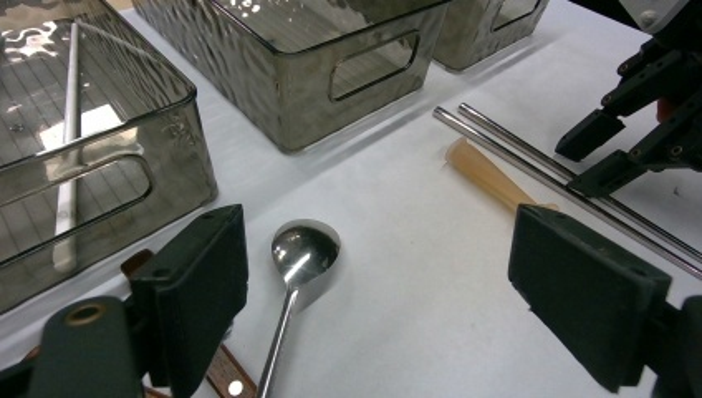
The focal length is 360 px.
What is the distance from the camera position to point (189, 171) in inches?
7.45

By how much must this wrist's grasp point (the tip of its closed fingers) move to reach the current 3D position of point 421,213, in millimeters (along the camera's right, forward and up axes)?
(36, 118, -1)

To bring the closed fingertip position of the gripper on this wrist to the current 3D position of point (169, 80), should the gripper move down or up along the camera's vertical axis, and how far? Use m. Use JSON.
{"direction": "up", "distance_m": 0.068}

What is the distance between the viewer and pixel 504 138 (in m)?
0.284

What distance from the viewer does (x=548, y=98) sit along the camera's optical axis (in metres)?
0.328

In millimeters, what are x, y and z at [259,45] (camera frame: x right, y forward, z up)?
(-51, 201, 86)

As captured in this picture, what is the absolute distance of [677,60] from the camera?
0.691 ft

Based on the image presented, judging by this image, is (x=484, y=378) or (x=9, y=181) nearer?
(x=9, y=181)

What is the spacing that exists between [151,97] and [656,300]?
0.876 feet

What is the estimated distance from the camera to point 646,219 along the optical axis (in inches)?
9.71

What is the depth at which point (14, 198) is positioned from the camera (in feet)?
0.445

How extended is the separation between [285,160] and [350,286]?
0.101 metres

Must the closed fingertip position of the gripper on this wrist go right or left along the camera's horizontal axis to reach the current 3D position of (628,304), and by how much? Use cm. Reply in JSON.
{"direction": "right", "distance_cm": 4.0}

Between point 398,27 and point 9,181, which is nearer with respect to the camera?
point 9,181

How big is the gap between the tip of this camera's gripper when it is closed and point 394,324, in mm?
92

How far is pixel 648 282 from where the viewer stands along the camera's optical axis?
0.201 feet

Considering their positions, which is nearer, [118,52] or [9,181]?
[9,181]

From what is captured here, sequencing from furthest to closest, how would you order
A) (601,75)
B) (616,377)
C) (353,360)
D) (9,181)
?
1. (601,75)
2. (353,360)
3. (9,181)
4. (616,377)

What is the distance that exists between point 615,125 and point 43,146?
0.384 meters

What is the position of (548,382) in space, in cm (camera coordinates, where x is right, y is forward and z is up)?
(9.7, 17.5, -8.9)

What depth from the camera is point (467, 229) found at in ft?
0.744

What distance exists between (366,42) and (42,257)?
0.204 metres

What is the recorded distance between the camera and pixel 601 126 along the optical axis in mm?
253

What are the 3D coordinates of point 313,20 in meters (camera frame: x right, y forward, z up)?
(-0.038, 0.368, 0.183)

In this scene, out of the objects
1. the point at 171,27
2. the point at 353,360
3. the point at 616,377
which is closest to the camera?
the point at 616,377

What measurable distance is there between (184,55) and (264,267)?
0.213 metres

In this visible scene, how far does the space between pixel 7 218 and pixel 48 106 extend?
3.83 inches
